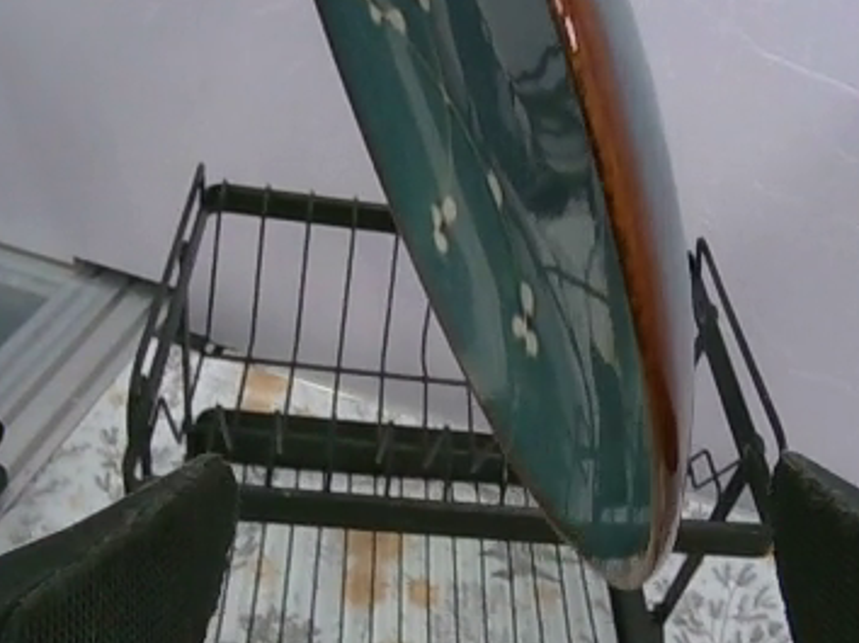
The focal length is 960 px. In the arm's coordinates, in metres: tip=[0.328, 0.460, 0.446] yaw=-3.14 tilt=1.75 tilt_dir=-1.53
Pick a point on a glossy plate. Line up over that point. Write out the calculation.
Glossy plate: at (484, 32)
Where the gripper would land: (499, 470)
Error right in the image ~ -0.012 m
Error up in the image ~ 0.081 m
Image right, in the arm's axes = (cos(yaw), sin(yaw)) = (cos(-3.14), sin(-3.14)) = (-1.000, -0.002)
Image up, in the arm's axes = (-sin(yaw), cos(yaw)) = (0.002, -1.000)
Move = error right * image right + error up * image up = -0.012 * (-1.000, -0.002) + 0.081 * (0.002, -1.000) = (0.012, -0.081) m
New position = tip + move = (0.328, 0.460) + (0.012, -0.081) = (0.340, 0.379) m
Distance to move = sqrt(0.012**2 + (-0.081)**2) = 0.082 m
Lined up to begin with (within 0.02 m)? 0.082 >= 0.02, so no
